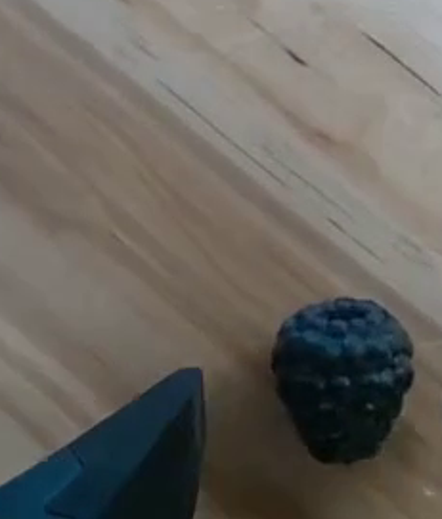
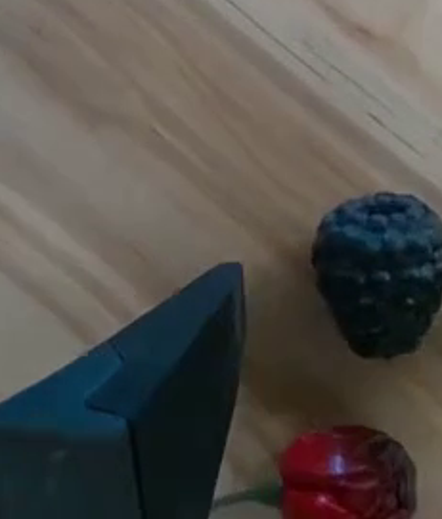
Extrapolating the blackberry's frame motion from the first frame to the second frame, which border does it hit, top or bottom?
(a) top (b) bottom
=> (a) top
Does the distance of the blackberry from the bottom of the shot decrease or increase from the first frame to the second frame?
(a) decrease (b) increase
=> (b) increase
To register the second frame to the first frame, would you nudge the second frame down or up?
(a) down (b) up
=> (a) down
